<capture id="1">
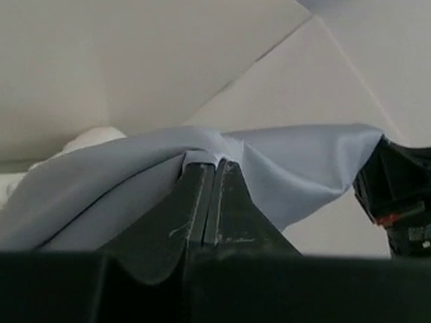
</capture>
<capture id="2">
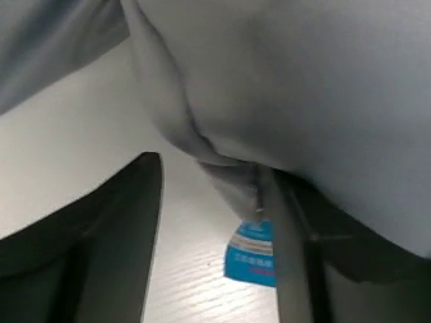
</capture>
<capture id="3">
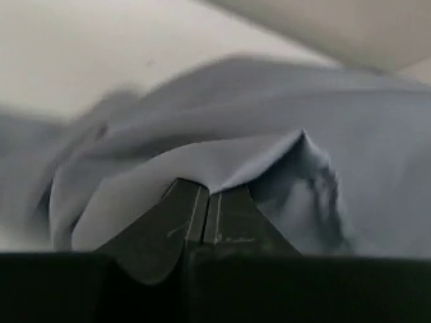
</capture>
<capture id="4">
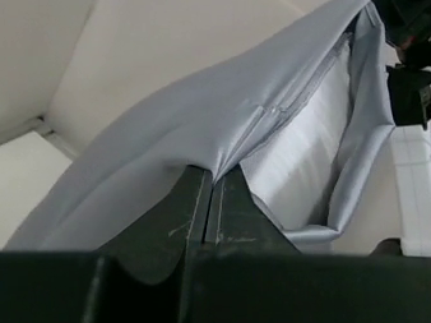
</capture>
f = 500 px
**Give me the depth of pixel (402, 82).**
0.621 m

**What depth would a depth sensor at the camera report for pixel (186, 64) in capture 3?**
0.774 m

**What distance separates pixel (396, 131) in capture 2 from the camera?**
0.111 m

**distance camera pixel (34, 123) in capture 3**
0.608 m

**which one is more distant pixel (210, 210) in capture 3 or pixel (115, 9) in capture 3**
pixel (115, 9) in capture 3

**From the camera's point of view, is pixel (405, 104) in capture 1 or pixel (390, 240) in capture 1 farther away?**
pixel (405, 104) in capture 1

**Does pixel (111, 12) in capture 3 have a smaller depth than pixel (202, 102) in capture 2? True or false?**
false

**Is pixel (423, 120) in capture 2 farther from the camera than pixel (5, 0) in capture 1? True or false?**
false

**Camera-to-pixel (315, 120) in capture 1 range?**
1.064 m

